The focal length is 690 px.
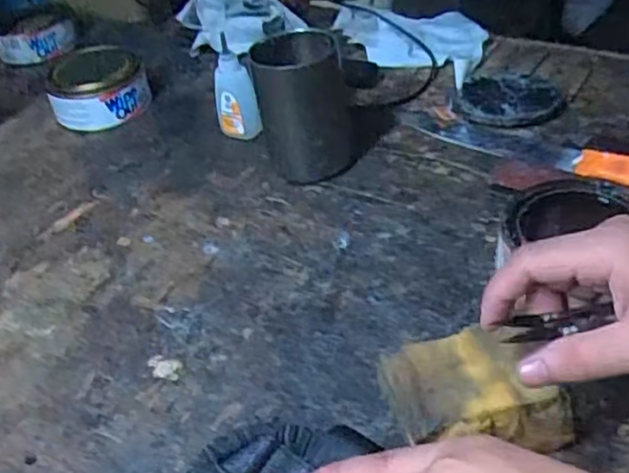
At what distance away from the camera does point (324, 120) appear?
0.594 metres

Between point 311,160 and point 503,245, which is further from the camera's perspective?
point 311,160

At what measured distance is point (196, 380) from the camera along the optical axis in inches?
17.76

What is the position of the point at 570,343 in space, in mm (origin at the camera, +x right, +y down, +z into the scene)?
(121, 50, 326)

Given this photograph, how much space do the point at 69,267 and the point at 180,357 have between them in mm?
139

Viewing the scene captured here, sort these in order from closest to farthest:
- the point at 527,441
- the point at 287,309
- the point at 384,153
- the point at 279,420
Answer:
the point at 527,441
the point at 279,420
the point at 287,309
the point at 384,153

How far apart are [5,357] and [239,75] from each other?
300 millimetres

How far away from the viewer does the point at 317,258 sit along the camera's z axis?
0.524 m

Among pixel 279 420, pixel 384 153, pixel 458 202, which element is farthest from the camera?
pixel 384 153

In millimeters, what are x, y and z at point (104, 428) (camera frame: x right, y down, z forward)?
(-131, 120, 429)

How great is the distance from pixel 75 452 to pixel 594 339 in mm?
304

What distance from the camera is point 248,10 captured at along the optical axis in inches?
28.81

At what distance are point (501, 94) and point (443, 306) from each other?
255mm

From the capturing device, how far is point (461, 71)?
2.030 feet

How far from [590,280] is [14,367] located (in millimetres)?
373

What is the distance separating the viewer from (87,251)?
0.554 metres

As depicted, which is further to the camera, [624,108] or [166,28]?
[166,28]

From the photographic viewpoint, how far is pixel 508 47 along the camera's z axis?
2.414 ft

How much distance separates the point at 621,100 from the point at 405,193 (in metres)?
0.241

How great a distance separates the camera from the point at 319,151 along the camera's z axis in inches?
22.89

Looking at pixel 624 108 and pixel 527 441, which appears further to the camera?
pixel 624 108

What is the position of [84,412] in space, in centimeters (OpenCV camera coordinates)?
(-14.7, 11.2, 43.9)

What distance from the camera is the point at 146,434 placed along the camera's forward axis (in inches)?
16.69
